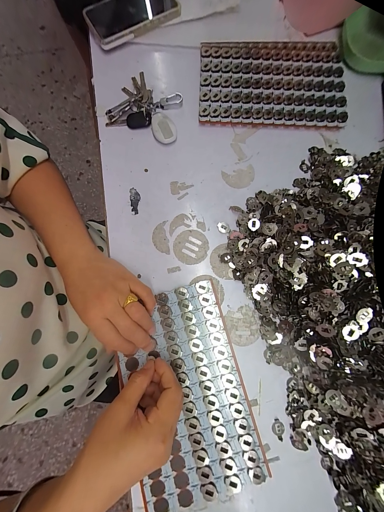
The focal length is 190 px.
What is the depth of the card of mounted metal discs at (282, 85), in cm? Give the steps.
Edge pixels: (199, 84), (345, 84)
True span ~ 25.8 cm
Span in the image = 345 - 199 = 146 px
Distance from the camera = focal length * true span / span in the image = 190 * 25.8 / 146 = 33.6 cm
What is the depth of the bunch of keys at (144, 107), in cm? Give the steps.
Edge pixels: (105, 113), (176, 135)
True span ~ 12.9 cm
Span in the image = sqrt((176 - 105)**2 + (135 - 113)**2) = 74 px
Distance from the camera = focal length * true span / span in the image = 190 * 12.9 / 74 = 33.1 cm
